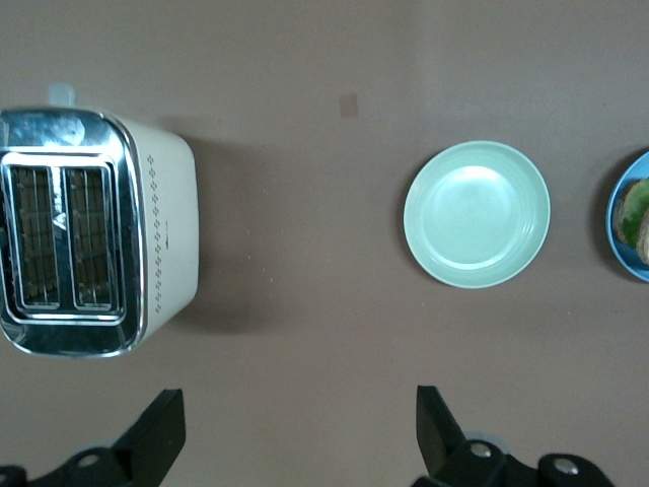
What is the two-direction offset between the gripper axis and the toaster (millimeters)?
left: 224 millimeters, then up: 85 millimeters

How far in front of the end effector tip, along its axis, is the toaster (millimeters)?
~244 millimeters

